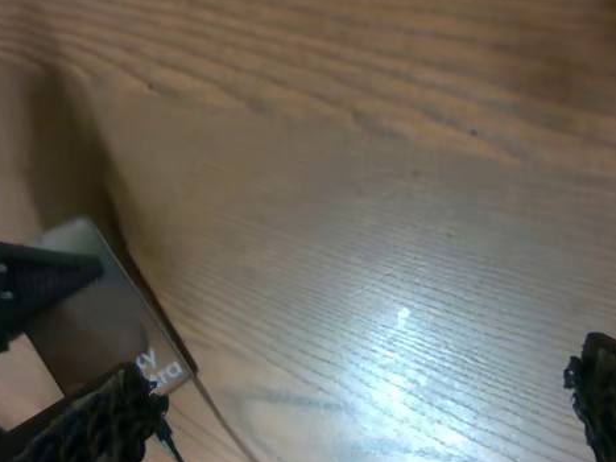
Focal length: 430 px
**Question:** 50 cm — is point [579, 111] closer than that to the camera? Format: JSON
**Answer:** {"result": true}

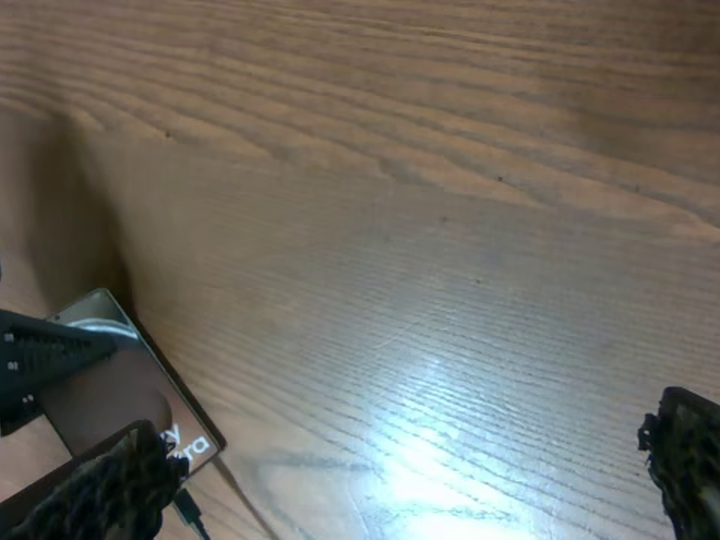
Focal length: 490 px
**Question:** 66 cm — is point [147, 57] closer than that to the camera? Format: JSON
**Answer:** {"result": true}

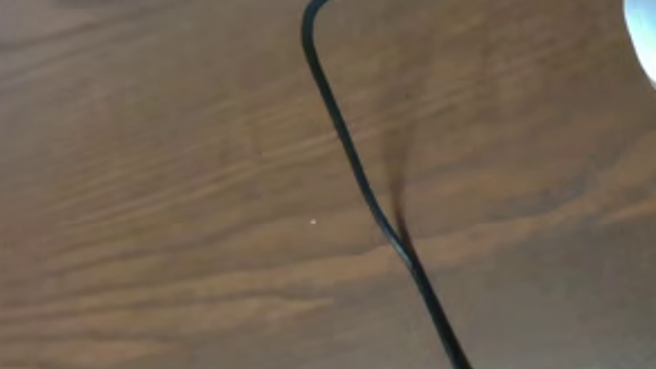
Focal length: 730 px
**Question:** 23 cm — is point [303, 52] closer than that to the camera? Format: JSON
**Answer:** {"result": false}

